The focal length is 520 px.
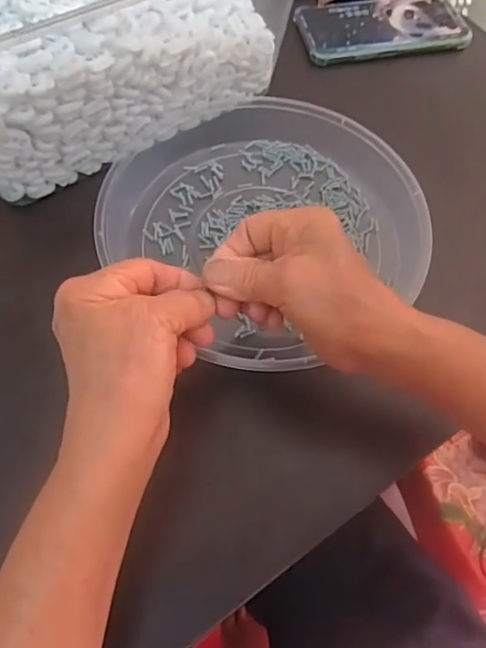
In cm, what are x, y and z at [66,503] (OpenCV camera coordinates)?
(-7.2, 7.3, 21.4)

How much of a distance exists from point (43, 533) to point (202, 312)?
0.125m

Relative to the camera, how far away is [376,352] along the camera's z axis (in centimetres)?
25.7

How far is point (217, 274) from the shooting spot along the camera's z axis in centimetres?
28.5

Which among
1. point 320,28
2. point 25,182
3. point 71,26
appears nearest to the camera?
point 71,26

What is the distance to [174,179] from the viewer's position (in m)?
0.422

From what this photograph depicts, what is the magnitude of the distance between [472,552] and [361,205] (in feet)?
1.425

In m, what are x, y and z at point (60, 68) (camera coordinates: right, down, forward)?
(-0.116, -0.163, 0.330)

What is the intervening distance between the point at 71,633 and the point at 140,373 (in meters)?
0.108

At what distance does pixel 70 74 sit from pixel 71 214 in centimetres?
12.0

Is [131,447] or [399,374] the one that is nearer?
[131,447]

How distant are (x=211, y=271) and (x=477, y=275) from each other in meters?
0.223

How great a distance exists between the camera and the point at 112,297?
244mm

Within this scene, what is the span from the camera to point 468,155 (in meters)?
0.440

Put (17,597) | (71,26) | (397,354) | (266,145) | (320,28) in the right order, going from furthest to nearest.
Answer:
(320,28)
(266,145)
(71,26)
(397,354)
(17,597)

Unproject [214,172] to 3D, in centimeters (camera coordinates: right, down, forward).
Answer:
(-2.3, -12.6, 42.7)

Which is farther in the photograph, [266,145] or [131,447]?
[266,145]

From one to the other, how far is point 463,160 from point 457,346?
0.254 meters

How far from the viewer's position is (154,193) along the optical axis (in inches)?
16.25

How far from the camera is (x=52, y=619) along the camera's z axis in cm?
20.7

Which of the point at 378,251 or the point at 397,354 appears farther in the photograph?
the point at 378,251

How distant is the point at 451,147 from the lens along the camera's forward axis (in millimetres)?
444

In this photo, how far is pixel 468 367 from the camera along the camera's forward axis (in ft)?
0.826
